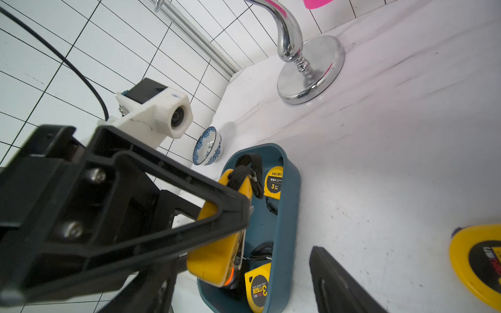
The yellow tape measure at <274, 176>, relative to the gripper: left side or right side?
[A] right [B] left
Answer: A
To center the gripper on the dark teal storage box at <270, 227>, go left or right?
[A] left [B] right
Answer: B
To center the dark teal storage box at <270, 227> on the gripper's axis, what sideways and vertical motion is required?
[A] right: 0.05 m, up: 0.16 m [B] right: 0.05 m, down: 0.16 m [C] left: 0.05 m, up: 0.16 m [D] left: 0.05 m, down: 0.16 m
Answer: B
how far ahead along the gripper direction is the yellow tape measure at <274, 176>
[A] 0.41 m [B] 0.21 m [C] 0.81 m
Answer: B
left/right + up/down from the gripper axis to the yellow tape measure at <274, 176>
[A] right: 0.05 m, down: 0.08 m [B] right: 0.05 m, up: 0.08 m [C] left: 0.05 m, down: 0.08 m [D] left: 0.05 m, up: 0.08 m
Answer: A
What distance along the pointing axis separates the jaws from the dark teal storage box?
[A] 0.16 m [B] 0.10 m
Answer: A
